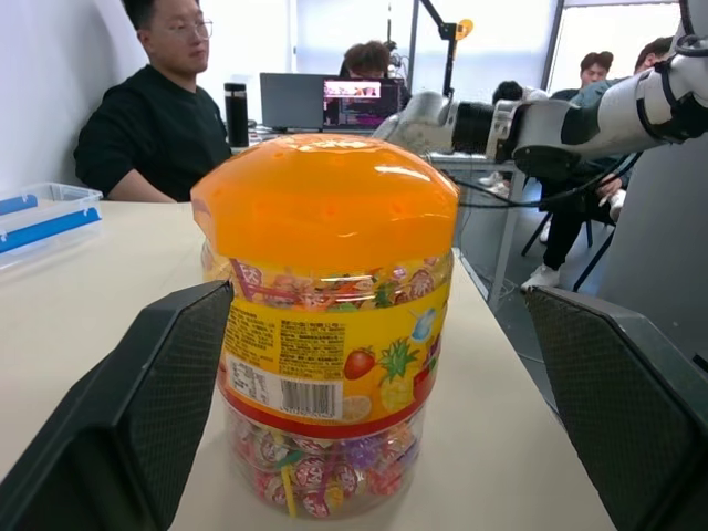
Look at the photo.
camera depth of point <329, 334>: 16 centimeters.
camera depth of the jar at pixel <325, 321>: 16 centimeters.
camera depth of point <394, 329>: 17 centimeters.
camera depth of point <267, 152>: 17 centimeters.
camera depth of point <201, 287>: 9 centimeters.
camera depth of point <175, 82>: 106 centimeters.
